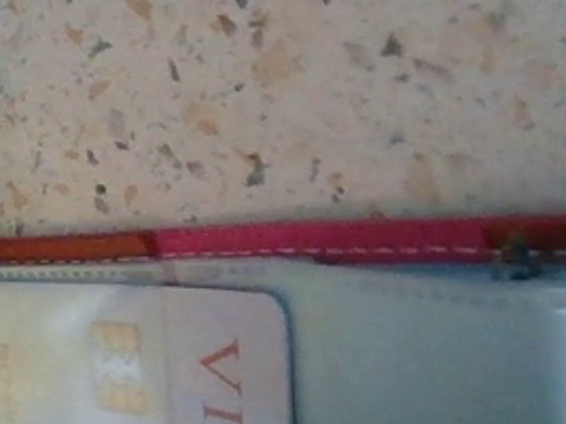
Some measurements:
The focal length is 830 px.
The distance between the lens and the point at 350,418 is 81 mm.
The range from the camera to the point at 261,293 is 86 mm.
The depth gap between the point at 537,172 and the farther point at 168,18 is 22 mm.
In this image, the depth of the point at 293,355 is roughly 85 mm.
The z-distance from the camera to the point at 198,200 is 96 mm.
